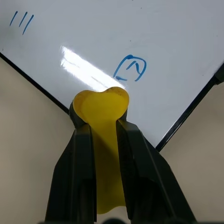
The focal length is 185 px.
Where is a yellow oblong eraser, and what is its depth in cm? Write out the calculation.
Pixel: (101, 120)
Endpoints: (99, 92), (116, 206)
Size in the image = sqrt((116 - 99)^2 + (206 - 92)^2) = 115 px
True size ≈ 6.1 cm
Depth = focal length * true size / size in the image = 185 * 6.1 / 115 = 9.8 cm
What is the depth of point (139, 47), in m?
0.186
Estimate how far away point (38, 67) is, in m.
0.212
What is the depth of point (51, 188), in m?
0.061
